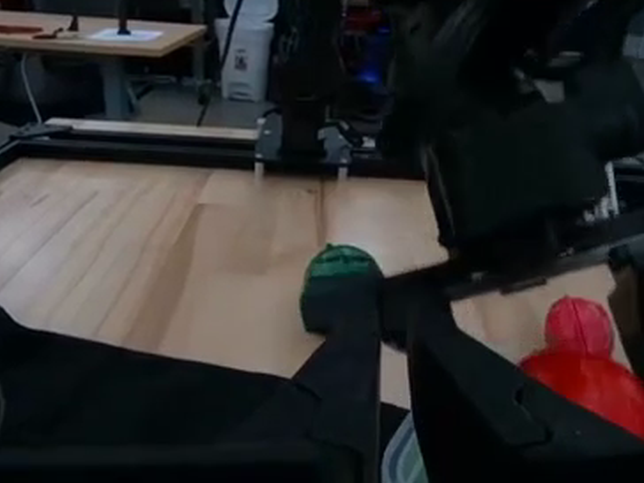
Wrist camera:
Looking at this photo, what's the depth of the surface at (85, 407)?

Its depth is about 13.7 inches.

Tell me which of the surface at (170, 48) and the surface at (222, 402) sits nearer to the lens.

Going with the surface at (222, 402).

Tell me the distance between the camera and the surface at (59, 275).

Estimated at 19.6 inches.

What distance is the surface at (91, 365) from the camera at?

It's about 15.0 inches away.

Say whether the surface at (73, 360) sits closer to the lens than the surface at (446, 342) does. Answer yes or no.

no

What distance is there between the surface at (170, 48) and the surface at (446, 342)?

Estimated: 93.3 inches.

